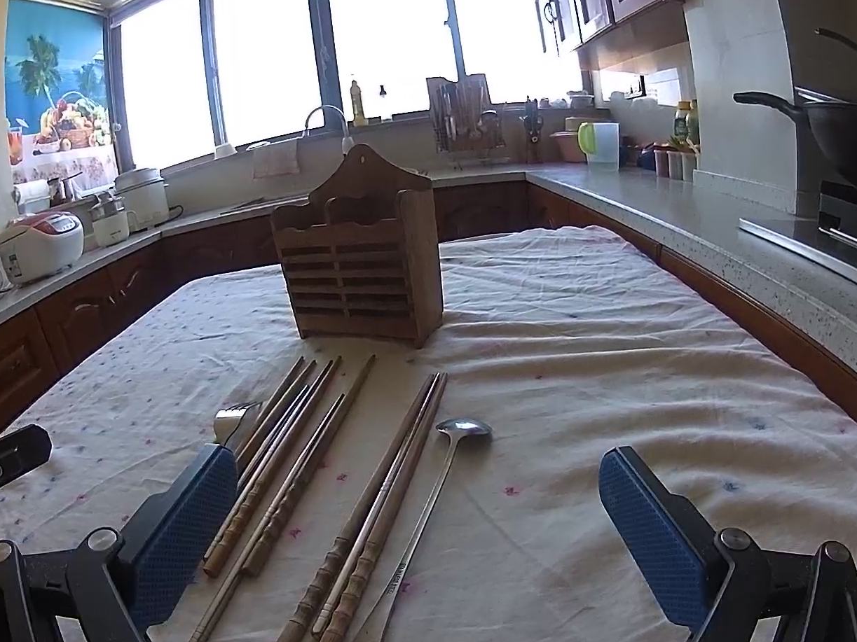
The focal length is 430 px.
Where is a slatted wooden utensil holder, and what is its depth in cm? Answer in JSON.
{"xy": [362, 269], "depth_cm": 37.9}
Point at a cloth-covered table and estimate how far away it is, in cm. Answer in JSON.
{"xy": [618, 332], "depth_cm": 35.3}
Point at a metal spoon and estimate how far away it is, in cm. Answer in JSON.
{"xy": [443, 472], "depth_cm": 23.2}
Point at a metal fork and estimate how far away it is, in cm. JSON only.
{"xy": [235, 421], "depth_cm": 29.3}
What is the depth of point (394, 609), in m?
0.15
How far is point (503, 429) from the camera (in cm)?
26.1
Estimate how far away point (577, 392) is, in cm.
28.4
